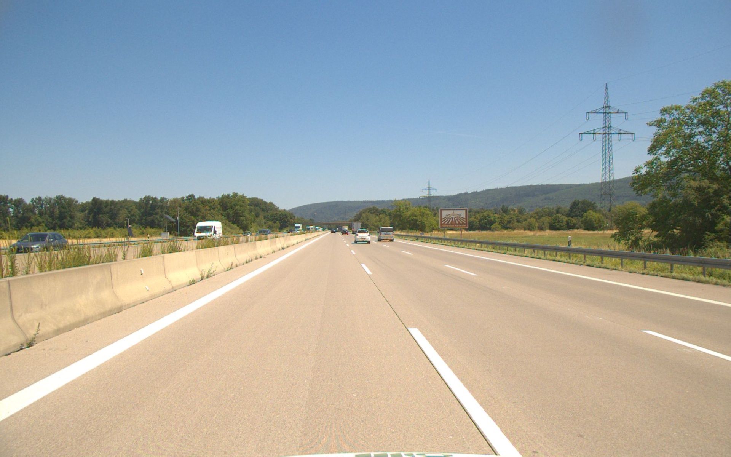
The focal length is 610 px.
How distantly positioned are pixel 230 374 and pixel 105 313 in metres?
4.90

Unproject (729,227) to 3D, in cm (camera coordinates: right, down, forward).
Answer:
(1932, 15, 3317)

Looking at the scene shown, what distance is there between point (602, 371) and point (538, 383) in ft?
3.65

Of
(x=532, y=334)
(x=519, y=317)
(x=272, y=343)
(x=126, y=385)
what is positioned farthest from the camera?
(x=519, y=317)

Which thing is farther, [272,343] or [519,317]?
[519,317]

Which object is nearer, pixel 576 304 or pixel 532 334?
pixel 532 334

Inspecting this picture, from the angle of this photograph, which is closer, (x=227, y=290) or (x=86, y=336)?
(x=86, y=336)

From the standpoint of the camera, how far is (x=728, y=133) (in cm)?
4063

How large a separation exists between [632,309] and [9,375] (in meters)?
10.9

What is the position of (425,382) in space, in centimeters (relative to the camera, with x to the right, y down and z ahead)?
(56, 155, 635)

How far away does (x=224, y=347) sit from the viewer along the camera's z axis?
26.1 ft

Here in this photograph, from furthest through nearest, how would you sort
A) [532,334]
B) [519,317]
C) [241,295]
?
[241,295], [519,317], [532,334]

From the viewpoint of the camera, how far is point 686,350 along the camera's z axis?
322 inches

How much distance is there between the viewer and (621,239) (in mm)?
42831

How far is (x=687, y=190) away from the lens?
3562 centimetres

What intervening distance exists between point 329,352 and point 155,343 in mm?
2395

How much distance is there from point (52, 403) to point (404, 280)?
46.2ft

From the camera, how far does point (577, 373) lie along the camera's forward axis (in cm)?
676

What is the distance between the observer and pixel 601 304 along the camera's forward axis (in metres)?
13.1

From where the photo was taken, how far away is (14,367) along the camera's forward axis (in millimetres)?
6755

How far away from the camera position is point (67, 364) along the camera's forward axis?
6941 mm

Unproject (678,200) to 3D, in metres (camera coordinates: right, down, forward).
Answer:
(20.15, -1.52, 40.34)

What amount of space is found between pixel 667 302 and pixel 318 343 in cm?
923
